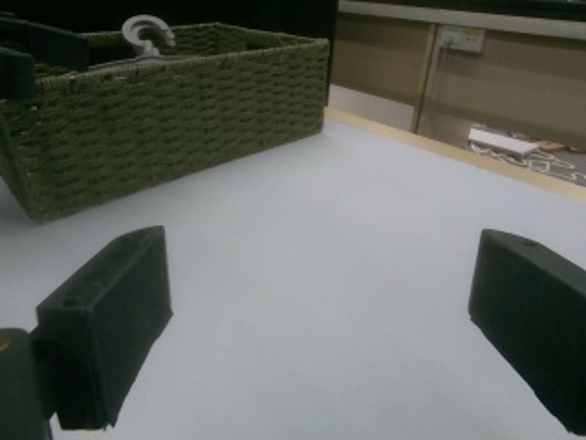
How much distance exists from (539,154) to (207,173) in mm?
2394

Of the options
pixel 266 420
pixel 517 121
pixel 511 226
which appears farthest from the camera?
pixel 517 121

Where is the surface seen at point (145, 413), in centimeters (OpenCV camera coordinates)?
(-7.7, 10.1, 20.6)

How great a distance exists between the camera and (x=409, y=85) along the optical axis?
1.866m

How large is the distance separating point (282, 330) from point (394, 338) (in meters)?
0.071

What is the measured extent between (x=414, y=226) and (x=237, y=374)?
0.216 meters

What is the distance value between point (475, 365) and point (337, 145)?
34.6 cm

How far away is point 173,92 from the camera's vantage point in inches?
15.26

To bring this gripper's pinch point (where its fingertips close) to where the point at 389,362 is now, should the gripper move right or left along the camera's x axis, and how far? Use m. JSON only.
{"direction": "right", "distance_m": 0.051}

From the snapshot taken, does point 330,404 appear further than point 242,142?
No

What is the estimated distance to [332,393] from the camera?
0.220m

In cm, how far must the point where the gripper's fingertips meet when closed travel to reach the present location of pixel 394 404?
14.7

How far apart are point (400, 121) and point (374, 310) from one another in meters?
1.889

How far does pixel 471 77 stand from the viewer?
5.448 ft

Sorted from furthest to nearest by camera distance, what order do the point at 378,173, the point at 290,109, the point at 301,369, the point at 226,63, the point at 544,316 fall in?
the point at 290,109 → the point at 378,173 → the point at 226,63 → the point at 301,369 → the point at 544,316

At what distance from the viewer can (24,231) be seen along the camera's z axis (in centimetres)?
33.9

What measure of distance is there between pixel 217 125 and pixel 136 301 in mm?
384

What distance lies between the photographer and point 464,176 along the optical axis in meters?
0.456

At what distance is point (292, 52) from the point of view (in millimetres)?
475

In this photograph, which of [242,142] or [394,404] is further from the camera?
[242,142]

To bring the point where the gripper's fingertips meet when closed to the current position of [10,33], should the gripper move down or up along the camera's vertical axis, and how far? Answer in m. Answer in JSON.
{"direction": "up", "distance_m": 0.130}

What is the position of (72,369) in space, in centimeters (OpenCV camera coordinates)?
(-3.7, 2.5, 6.5)

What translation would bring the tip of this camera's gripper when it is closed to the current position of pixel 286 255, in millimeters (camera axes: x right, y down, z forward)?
(-11, 22, 211)

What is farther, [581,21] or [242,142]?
[581,21]

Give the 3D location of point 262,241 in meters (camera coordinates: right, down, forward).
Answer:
(-0.026, 0.018, 0.339)

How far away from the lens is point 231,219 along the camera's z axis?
1.204 ft

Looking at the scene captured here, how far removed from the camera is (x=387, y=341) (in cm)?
25.2
